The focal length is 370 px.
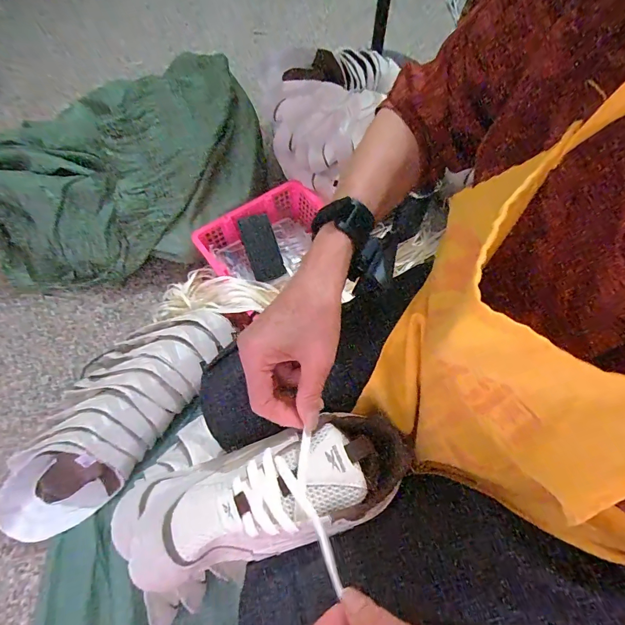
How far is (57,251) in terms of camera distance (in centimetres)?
89.1

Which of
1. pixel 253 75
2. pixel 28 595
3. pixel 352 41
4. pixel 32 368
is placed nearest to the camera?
pixel 28 595

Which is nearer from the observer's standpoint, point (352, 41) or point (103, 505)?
point (103, 505)

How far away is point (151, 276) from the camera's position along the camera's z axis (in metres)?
0.94

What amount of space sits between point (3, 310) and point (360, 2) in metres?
1.50

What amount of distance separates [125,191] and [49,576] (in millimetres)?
733

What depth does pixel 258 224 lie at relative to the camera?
2.962ft

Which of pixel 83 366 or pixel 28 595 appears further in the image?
pixel 83 366

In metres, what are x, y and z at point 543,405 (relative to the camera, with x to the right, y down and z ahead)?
(0.142, 0.057, 0.226)

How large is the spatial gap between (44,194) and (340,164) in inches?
26.22

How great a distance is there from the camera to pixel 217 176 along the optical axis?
0.87m

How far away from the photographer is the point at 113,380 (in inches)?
26.37

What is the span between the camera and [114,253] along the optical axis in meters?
0.87

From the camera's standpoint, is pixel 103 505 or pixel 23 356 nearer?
pixel 103 505

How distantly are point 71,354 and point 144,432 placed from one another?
0.33m

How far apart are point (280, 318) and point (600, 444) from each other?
0.21m

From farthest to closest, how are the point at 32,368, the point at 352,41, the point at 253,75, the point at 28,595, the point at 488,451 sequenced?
the point at 352,41 → the point at 253,75 → the point at 32,368 → the point at 28,595 → the point at 488,451

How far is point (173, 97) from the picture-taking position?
2.601 feet

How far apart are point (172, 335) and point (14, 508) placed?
0.39 m

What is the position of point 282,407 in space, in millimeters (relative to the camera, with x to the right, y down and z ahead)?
(-26, 79, 308)

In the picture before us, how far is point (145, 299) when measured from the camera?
90.4 cm

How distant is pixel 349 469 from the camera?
0.978 ft

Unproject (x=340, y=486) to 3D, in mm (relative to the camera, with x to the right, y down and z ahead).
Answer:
(22, 138, 292)
